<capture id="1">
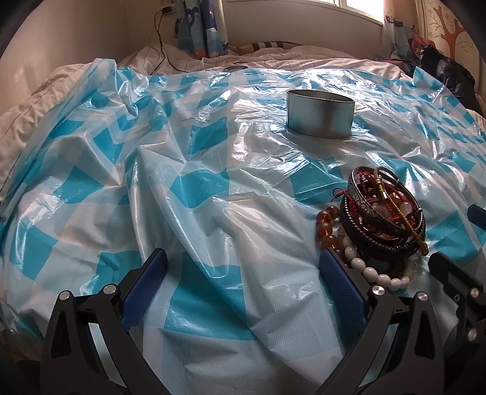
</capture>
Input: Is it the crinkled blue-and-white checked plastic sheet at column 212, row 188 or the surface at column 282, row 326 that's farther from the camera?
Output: The crinkled blue-and-white checked plastic sheet at column 212, row 188
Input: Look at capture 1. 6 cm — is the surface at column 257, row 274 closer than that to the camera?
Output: No
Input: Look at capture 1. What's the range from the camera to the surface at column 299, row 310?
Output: ~7.7 cm
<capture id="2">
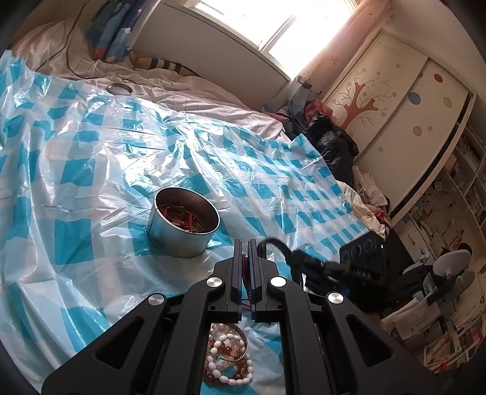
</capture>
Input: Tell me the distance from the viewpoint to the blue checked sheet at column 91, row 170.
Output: ~21.6 cm
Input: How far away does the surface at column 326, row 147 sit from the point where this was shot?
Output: ~95.5 cm
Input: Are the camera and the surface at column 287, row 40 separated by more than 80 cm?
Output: Yes
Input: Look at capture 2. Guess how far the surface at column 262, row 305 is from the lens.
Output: ~6.8 cm
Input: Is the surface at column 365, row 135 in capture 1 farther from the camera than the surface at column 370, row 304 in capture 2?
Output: Yes
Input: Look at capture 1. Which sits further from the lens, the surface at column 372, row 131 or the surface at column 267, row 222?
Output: The surface at column 372, row 131
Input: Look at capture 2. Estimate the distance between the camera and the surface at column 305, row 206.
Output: ~62.4 cm
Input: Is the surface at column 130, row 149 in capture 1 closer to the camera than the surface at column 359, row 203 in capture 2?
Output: Yes
